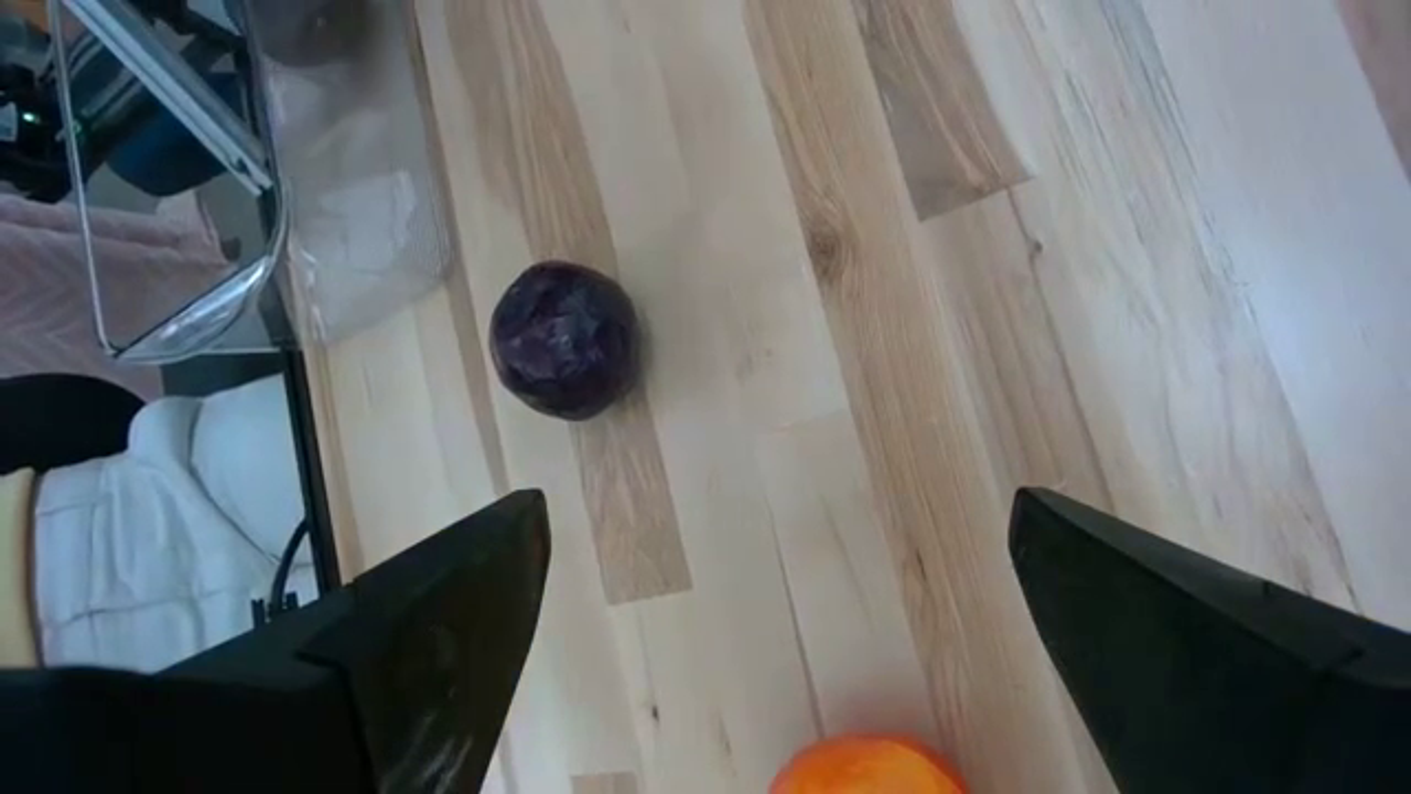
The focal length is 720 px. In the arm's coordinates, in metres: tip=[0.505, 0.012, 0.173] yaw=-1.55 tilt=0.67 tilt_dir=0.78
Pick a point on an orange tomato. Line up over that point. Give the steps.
Orange tomato: at (854, 764)
Going straight down, the gripper lands at: (969, 498)
Offset right in the picture ≈ -0.032 m
Offset up in the picture ≈ -0.084 m
Picture right, in the arm's axes = (cos(yaw), sin(yaw)) = (cos(-1.55), sin(-1.55)) = (0.021, -1.000)
Picture up, in the arm's axes = (-sin(yaw), cos(yaw)) = (1.000, 0.021)
Move = offset right × picture right + offset up × picture up = -0.032 × (0.021, -1.000) + (-0.084) × (1.000, 0.021) = (-0.085, 0.030) m
New position = tip + move = (0.505, 0.012) + (-0.085, 0.030) = (0.420, 0.042) m
Distance to move = √((-0.085)² + 0.030²) = 0.090 m
Lined up already (within 0.02 m)? 0.090 ≥ 0.02, so no
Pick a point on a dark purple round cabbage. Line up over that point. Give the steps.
Dark purple round cabbage: at (565, 345)
Going straight down, the gripper lands at: (969, 498)
Offset right in the picture ≈ -0.138 m
Offset up in the picture ≈ 0.058 m
Picture right, in the arm's axes = (cos(yaw), sin(yaw)) = (cos(-1.55), sin(-1.55)) = (0.021, -1.000)
Picture up, in the arm's axes = (-sin(yaw), cos(yaw)) = (1.000, 0.021)
Move = offset right × picture right + offset up × picture up = -0.138 × (0.021, -1.000) + 0.058 × (1.000, 0.021) = (0.055, 0.139) m
New position = tip + move = (0.505, 0.012) + (0.055, 0.139) = (0.560, 0.151) m
Distance to move = √(0.055² + 0.139²) = 0.149 m
Lined up already (within 0.02 m)? 0.149 ≥ 0.02, so no
